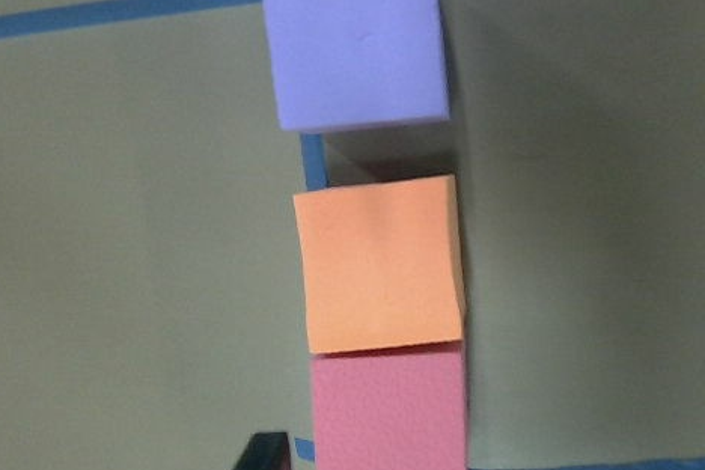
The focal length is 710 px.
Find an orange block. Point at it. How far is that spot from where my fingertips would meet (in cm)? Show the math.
Where the fingertips would meet: pixel (503, 444), depth ≈ 15.9 cm
Orange block: pixel (381, 244), depth ≈ 26.6 cm
Ahead = object depth - fingertip depth = 26.6 - 15.9 = 10.7 cm
Right of the fingertips ≈ -3.8 cm
Down from the fingertips ≈ -5.0 cm
Distance = √(ahead² + right² + down²) = √(10.7² + (-3.8)² + (-5.0)²) = 12.4 cm
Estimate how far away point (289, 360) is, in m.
0.336
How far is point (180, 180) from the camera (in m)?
0.323
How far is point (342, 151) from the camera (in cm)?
31.7
